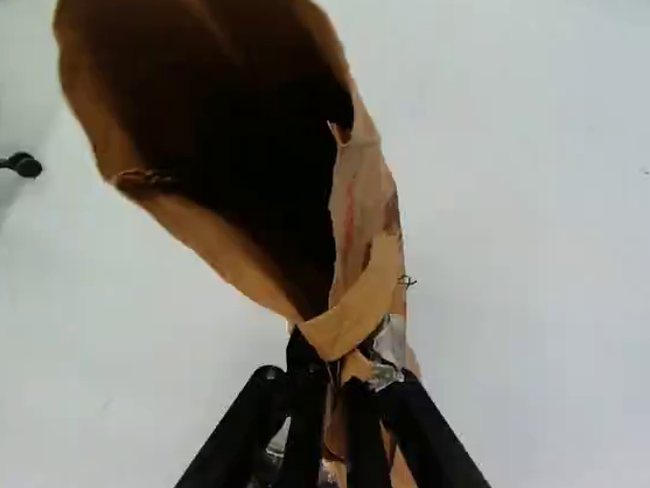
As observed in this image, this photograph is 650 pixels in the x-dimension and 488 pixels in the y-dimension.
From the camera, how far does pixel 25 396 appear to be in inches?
31.20

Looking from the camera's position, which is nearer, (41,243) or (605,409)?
(605,409)

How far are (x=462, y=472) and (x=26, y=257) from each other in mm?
1284

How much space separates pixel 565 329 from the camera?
80.5cm

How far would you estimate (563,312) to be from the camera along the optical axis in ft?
2.68

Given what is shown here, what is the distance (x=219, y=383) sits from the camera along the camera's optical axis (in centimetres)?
79.4

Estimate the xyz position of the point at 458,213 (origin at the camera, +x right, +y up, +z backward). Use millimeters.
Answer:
(436, 99, -903)

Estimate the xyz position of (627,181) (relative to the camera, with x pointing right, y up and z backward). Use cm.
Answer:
(106.3, 22.0, -92.9)

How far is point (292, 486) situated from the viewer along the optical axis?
81 mm

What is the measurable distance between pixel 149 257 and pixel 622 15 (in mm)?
2095

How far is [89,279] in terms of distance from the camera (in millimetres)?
871

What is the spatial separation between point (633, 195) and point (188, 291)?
60.16 inches

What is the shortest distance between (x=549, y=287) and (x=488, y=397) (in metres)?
0.39

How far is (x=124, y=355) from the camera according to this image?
32.19 inches

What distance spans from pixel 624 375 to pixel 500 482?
503 mm

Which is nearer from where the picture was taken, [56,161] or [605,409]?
[605,409]

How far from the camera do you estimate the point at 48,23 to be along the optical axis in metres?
1.11

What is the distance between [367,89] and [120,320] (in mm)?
1112

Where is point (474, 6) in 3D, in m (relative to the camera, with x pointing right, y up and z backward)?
(0.597, 0.948, -1.117)

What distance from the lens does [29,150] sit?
97.3cm
